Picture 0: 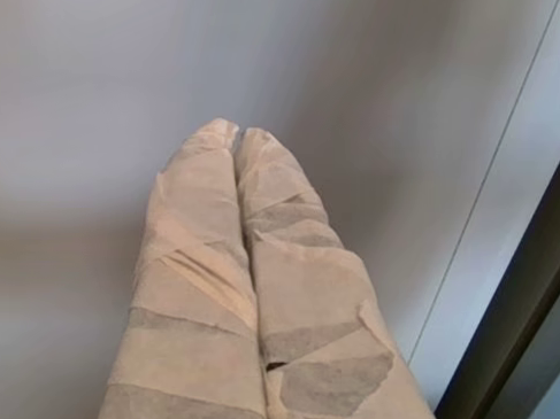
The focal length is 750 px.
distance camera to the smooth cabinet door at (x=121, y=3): 439 millimeters.
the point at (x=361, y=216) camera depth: 659 millimeters.
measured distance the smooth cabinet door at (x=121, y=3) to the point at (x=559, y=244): 498 millimeters.
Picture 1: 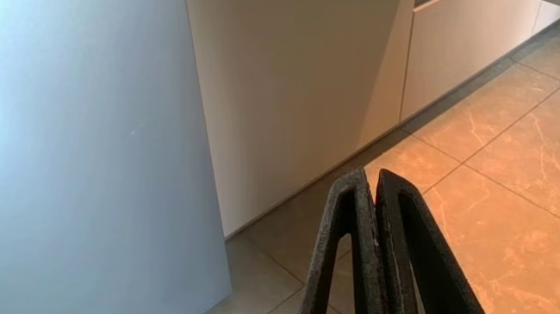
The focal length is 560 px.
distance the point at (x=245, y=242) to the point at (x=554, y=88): 1142 millimeters.
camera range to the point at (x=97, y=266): 871 millimeters.
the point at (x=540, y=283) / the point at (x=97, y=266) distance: 926 millimeters.
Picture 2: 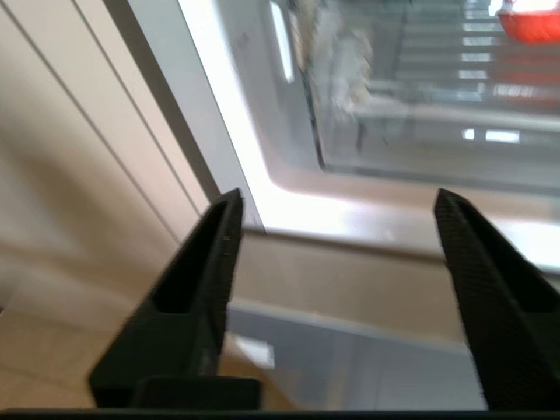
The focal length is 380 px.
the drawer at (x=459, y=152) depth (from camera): 239 millimeters.
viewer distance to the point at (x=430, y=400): 344 millimeters.
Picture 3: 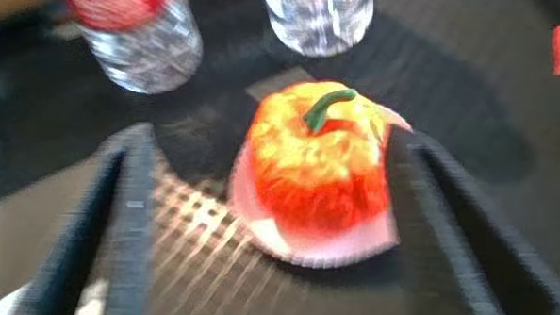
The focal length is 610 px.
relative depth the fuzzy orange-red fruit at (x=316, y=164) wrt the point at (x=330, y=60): -105 millimeters.
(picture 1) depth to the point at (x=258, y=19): 968 millimeters.
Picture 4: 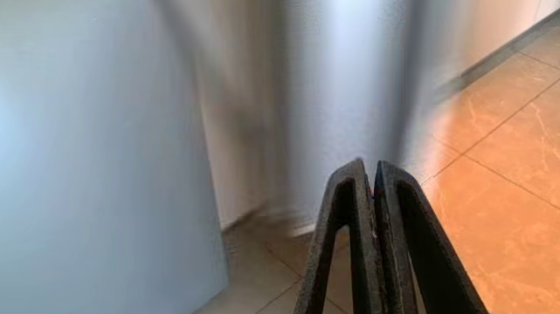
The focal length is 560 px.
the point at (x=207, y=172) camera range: 960 millimeters.
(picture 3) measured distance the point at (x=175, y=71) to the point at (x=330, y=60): 103 millimeters.
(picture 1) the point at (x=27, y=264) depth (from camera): 784 millimeters.
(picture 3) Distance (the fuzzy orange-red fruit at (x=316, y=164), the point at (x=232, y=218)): 75 millimeters.
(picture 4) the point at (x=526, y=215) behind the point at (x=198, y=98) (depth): 449 millimeters.
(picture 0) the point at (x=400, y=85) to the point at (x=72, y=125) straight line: 236 millimeters.
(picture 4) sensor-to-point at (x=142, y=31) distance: 752 millimeters.
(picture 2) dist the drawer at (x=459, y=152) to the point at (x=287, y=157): 114 millimeters.
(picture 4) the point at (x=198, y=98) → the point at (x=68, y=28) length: 229 millimeters.
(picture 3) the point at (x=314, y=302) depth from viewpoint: 316 millimeters.
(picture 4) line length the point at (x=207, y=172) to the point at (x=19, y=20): 397 millimeters.
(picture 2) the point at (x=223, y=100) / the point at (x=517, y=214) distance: 194 millimeters.
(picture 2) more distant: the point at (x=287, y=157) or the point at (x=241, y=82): The point at (x=287, y=157).
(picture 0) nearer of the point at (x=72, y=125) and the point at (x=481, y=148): The point at (x=72, y=125).
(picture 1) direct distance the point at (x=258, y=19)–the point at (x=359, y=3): 265 millimeters.
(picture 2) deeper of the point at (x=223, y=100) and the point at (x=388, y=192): The point at (x=388, y=192).
